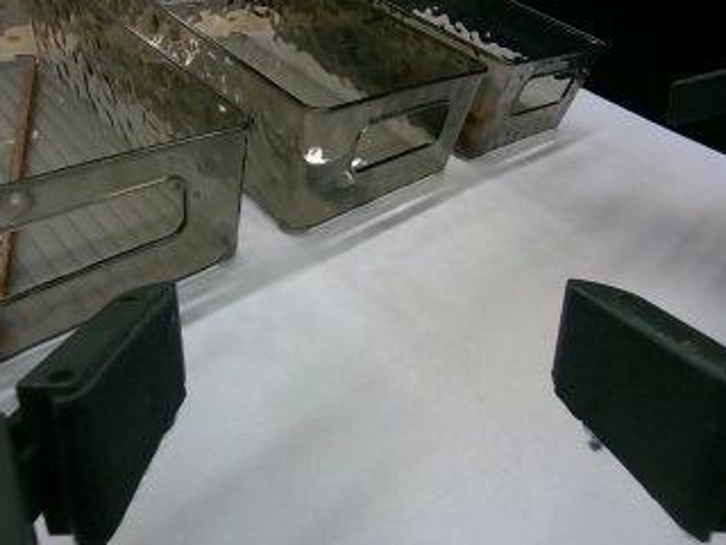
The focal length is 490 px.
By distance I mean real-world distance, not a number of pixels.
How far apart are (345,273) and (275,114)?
0.289 feet

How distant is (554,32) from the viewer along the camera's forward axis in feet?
1.459

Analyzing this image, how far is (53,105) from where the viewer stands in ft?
1.005

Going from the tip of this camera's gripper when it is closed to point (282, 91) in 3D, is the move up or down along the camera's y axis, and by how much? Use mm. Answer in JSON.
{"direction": "up", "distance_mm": 92}

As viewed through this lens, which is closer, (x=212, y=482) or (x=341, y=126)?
(x=212, y=482)

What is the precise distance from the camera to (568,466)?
0.211 metres

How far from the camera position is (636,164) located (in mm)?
457

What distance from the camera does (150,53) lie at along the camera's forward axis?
235 millimetres

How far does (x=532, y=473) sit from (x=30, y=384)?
0.194m

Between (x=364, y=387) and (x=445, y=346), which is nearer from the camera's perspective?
(x=364, y=387)

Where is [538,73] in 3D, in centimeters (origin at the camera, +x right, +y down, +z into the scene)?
(12.8, -14.5, 36.8)

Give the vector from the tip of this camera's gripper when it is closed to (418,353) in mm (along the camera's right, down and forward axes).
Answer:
(24, 31, 122)

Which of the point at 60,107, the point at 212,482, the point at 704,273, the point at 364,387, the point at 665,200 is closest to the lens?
the point at 212,482

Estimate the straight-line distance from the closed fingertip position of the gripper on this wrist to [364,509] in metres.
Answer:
0.100

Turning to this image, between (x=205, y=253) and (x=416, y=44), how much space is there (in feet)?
0.718

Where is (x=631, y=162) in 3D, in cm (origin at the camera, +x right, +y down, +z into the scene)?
(24.1, -9.9, 45.7)

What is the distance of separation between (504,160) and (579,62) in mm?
99

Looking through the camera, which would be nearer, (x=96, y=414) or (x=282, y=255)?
(x=96, y=414)

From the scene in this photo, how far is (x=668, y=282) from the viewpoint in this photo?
0.330m

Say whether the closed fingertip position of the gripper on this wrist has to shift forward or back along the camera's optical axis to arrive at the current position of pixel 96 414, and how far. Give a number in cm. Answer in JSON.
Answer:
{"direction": "back", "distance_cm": 4.9}

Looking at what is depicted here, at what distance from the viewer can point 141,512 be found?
0.157 meters

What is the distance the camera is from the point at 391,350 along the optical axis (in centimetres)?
23.3

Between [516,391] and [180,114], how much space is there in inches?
8.24

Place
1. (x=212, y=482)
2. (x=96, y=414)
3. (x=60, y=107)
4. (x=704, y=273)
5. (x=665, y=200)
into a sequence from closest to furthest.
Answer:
(x=96, y=414), (x=212, y=482), (x=60, y=107), (x=704, y=273), (x=665, y=200)

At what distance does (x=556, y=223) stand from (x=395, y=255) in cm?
13.5

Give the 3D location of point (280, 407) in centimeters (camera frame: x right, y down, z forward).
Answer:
(-3.4, 5.5, 19.8)

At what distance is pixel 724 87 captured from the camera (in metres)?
0.296
